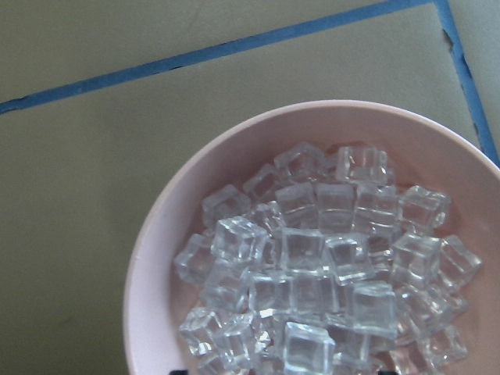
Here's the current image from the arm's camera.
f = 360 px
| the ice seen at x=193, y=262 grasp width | 2.1 centimetres |
